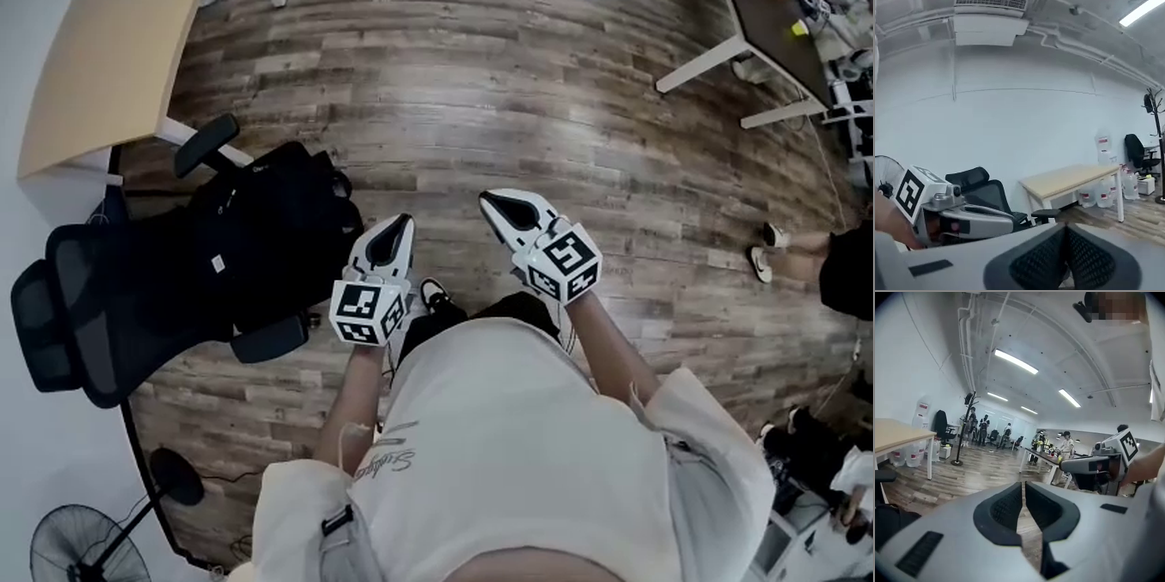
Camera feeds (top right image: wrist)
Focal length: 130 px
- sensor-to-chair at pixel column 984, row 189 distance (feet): 3.6
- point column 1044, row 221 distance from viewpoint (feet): 2.6
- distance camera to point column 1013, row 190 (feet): 6.1
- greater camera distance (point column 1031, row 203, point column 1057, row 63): point column 1057, row 63
